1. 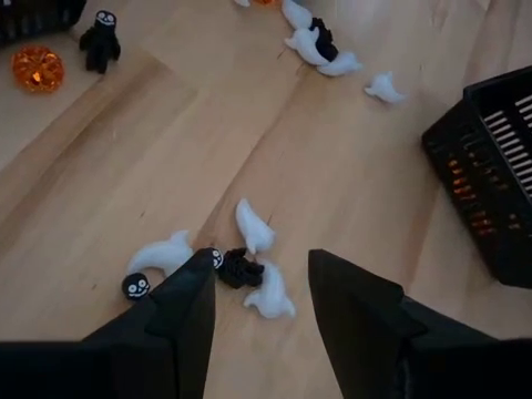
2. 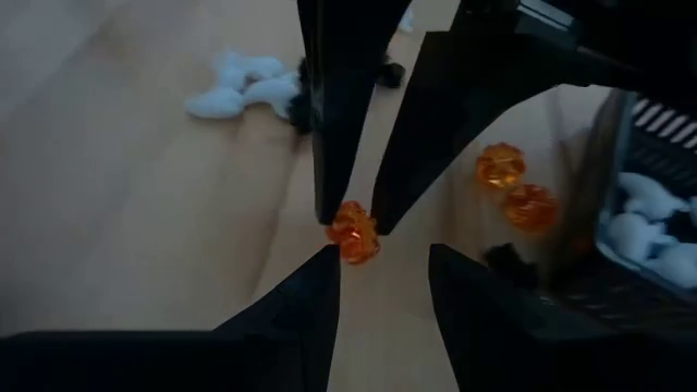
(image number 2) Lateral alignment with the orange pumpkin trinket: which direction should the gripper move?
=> right
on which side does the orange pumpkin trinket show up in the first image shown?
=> left
